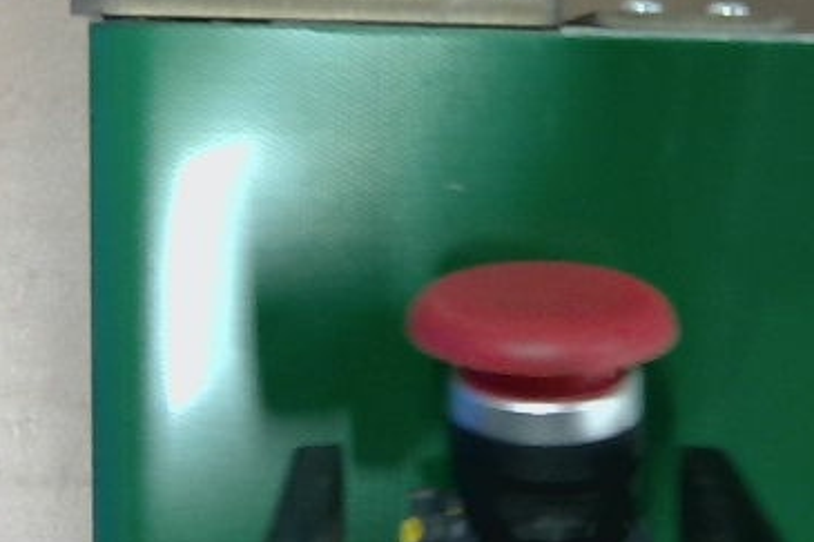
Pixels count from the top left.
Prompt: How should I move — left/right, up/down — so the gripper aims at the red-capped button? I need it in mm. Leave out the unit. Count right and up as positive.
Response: -1, 31

